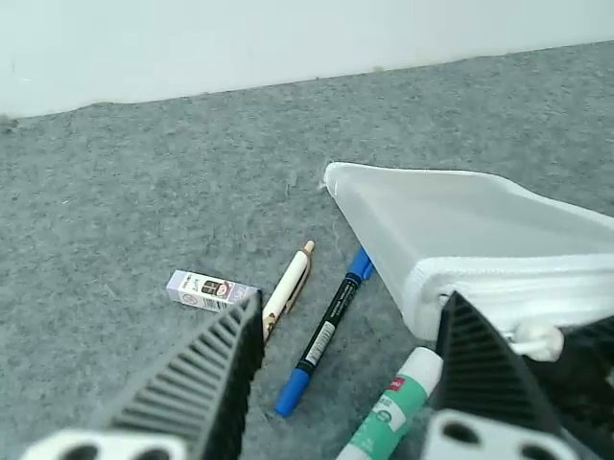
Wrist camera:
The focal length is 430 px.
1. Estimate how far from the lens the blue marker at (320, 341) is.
9.6 inches.
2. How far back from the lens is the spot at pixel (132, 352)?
9.9 inches.
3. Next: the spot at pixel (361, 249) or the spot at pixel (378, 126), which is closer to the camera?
The spot at pixel (361, 249).
